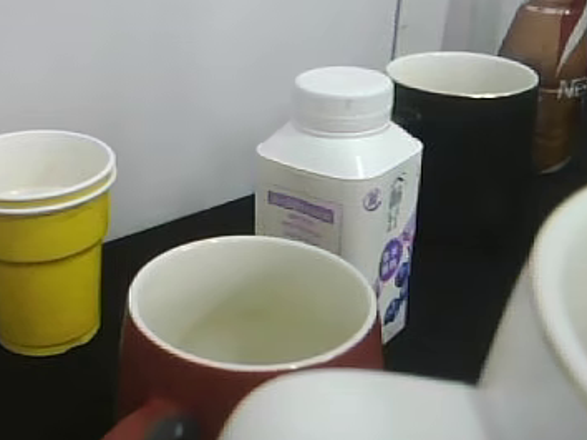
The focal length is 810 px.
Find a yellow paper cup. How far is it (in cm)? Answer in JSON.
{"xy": [43, 296], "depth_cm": 34.0}
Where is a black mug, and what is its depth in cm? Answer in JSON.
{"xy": [468, 105], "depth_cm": 41.2}
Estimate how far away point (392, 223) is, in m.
0.327
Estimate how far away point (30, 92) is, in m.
0.397
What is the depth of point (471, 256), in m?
0.428
